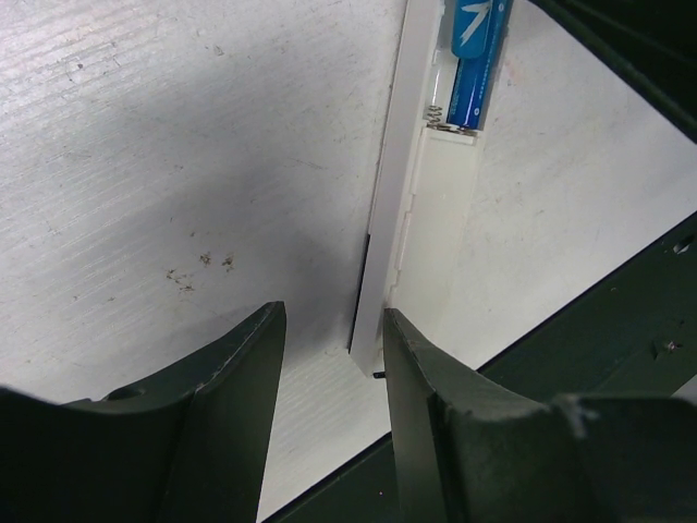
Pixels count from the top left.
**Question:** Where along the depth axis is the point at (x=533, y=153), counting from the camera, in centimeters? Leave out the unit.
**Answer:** 18.4

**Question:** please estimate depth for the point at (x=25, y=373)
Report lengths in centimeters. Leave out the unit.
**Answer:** 13.2

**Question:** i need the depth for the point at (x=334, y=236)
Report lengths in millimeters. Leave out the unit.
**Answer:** 159

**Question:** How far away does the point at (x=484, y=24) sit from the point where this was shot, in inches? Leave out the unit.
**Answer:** 5.0

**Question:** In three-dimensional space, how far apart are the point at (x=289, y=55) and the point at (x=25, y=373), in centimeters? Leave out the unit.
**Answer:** 12.9

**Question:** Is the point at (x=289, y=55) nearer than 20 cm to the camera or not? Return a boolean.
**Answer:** True

